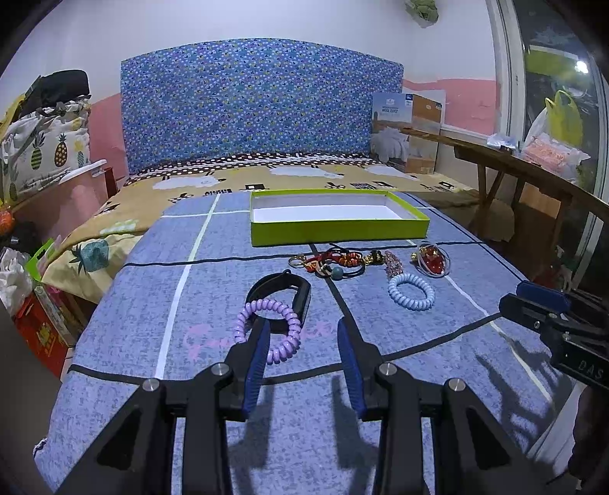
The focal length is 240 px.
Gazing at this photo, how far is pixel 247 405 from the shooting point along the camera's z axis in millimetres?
63

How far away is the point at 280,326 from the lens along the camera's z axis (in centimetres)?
18.2

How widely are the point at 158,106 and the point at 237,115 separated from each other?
0.516 m

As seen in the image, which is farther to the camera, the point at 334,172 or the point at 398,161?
the point at 398,161

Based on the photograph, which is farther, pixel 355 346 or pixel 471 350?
pixel 471 350

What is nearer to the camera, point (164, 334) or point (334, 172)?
point (164, 334)

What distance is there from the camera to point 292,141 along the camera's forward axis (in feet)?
4.711

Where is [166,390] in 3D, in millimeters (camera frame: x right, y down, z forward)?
(-49, 49, 62)

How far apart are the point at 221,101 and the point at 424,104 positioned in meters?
1.211

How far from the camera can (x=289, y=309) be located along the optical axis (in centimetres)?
17.7

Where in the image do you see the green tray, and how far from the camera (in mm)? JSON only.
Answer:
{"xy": [336, 229], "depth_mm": 315}

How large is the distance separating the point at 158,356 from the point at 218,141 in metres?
1.429

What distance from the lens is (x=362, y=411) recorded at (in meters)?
0.060

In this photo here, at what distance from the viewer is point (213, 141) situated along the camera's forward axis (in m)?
1.282

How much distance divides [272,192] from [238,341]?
1.023 feet

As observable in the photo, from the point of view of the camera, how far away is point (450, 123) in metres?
1.220

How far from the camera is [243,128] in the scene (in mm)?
1303

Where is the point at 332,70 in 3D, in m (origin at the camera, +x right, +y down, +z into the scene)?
(0.188, -1.184, 1.251)

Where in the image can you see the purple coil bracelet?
(294, 329)
